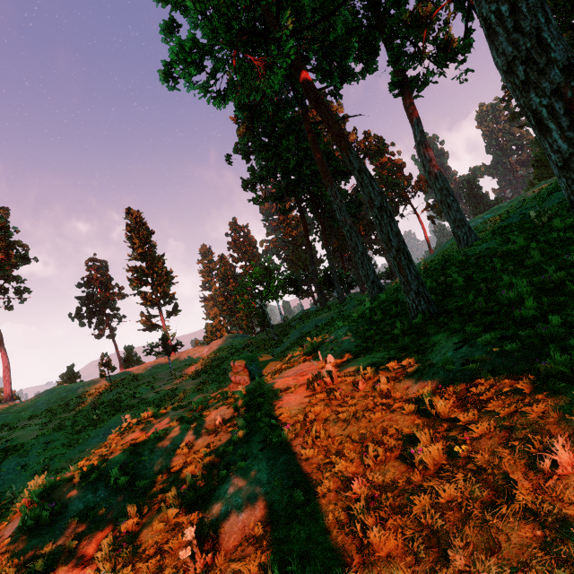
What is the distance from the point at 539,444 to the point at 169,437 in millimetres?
8783

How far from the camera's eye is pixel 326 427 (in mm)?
5777

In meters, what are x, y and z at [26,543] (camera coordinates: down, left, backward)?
(5.27, 5.36, -5.91)

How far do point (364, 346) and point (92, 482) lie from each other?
26.8 feet

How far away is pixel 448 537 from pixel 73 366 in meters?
59.0

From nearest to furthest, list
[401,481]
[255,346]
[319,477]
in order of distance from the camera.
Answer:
[401,481] → [319,477] → [255,346]

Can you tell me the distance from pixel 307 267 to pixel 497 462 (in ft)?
204

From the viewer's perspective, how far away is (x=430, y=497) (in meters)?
3.38

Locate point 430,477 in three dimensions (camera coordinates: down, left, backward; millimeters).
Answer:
(2379, -1785, -3582)

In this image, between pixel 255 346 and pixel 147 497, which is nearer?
pixel 147 497

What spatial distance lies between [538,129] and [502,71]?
164 cm

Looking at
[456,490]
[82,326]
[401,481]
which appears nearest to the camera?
[456,490]

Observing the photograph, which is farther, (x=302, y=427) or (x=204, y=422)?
(x=204, y=422)

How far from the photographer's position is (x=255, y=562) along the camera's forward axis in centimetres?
377

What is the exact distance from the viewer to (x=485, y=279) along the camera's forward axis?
916cm

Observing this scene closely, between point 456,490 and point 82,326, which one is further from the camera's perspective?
point 82,326

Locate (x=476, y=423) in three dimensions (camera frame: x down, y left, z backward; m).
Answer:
(1.85, -2.56, -3.88)

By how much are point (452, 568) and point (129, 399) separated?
81.7 feet

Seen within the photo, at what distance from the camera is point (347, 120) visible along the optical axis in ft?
158

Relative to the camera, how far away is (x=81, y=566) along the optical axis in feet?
17.2

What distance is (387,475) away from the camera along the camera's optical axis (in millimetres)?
4066

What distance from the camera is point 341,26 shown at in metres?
12.8

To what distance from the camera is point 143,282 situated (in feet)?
145
